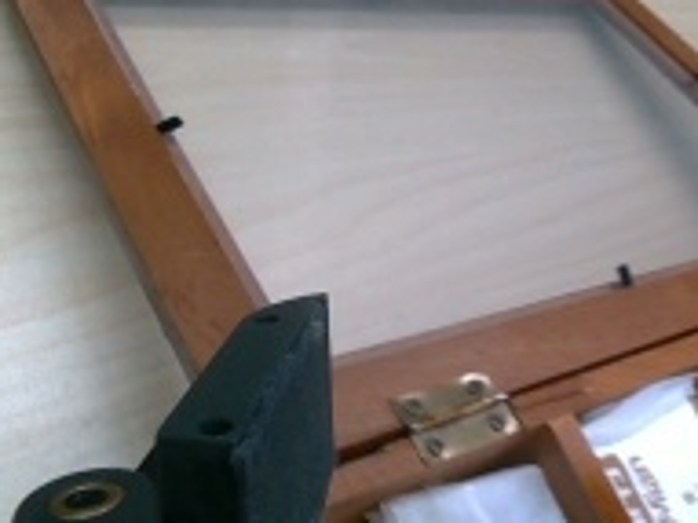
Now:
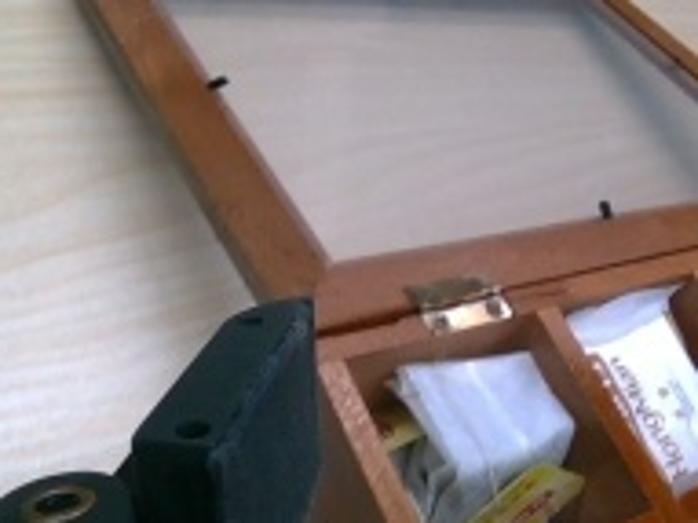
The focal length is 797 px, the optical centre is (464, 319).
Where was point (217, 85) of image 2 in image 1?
[169, 127]
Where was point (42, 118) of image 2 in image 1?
out of view
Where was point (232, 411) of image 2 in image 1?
on the gripper
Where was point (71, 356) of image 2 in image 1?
out of view
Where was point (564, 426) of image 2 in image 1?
out of view
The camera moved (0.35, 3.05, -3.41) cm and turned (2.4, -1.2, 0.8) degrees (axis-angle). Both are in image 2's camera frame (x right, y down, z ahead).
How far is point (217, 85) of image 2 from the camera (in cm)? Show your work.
In image 1: (169, 127)
Lens distortion: small
Corrected for the turn = (169, 127) rotated by (-2.4, 1.2, -0.8) degrees = (188, 167)
Disparity in y = 167 - 85 = 82 px
Pixels from centre = 167 - 319 = -152 px
Depth = (focal length * move down - pixels from centre * move ahead) / disparity = (797 * 3.05 - (-152) * (-3.41)) / 82 = (2430.85 - 518.32) / 82 = 1912.53 / 82 = 23.3 cm
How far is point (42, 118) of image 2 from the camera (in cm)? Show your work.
In image 1: out of view, so can't triangulate
Estimated depth: about 23.6 cm
